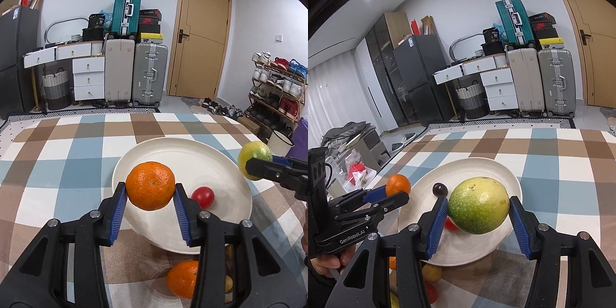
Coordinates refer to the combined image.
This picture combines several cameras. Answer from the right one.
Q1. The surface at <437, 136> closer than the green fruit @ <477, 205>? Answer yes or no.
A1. no

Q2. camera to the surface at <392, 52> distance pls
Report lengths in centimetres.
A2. 199 centimetres, roughly.

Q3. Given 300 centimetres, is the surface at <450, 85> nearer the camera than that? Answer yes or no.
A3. yes

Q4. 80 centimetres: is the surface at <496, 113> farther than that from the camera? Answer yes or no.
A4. yes

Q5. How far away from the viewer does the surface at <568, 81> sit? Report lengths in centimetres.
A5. Around 108 centimetres.

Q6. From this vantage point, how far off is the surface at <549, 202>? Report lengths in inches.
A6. About 7 inches from the camera.

